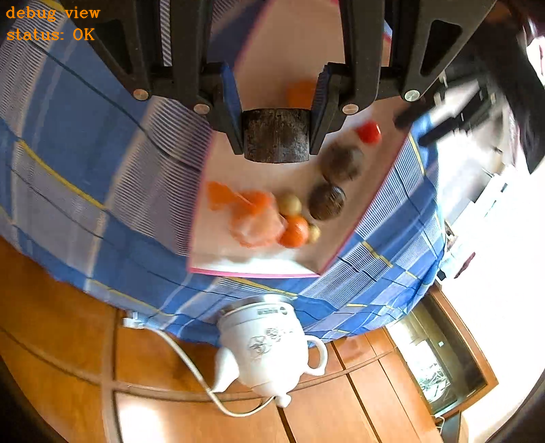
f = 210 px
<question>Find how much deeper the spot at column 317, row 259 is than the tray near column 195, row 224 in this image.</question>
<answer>roughly 0.116 m</answer>
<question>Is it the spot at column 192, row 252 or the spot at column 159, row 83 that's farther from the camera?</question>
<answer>the spot at column 192, row 252</answer>
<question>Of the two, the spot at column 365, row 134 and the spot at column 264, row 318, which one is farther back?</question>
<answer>the spot at column 264, row 318</answer>
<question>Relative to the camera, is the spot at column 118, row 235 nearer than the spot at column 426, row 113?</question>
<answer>no</answer>
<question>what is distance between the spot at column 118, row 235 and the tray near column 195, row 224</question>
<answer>roughly 0.115 m</answer>
